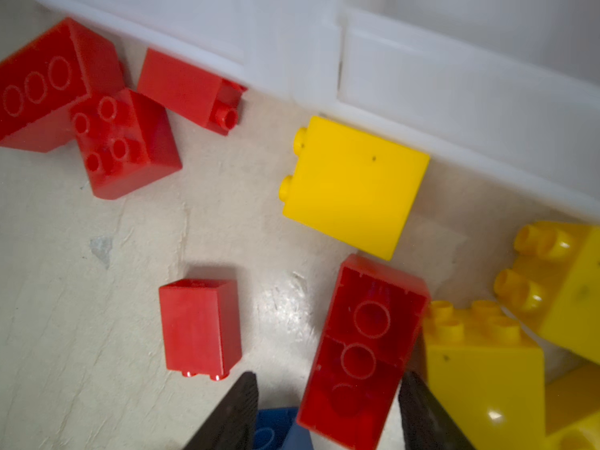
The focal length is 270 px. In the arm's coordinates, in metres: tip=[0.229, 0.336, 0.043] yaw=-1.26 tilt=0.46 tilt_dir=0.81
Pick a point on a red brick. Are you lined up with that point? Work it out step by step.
Red brick: pixel (364, 332)
Where the gripper would land: (336, 377)
Offset right in the image: about 0.011 m
Offset up in the image: about 0.019 m
Image right, in the arm's axes = (cos(yaw), sin(yaw)) = (cos(-1.26), sin(-1.26)) = (0.306, -0.952)
Image up, in the arm's axes = (-sin(yaw), cos(yaw)) = (0.952, 0.306)
Move = offset right * image right + offset up * image up = 0.011 * (0.306, -0.952) + 0.019 * (0.952, 0.306) = (0.021, -0.005) m
Goal = tip + move = (0.229, 0.336) + (0.021, -0.005) = (0.250, 0.331) m
Length of the move = sqrt(0.021^2 + (-0.005)^2) = 0.022 m
Lined up (within 0.02 m)? 0.022 >= 0.02, so no
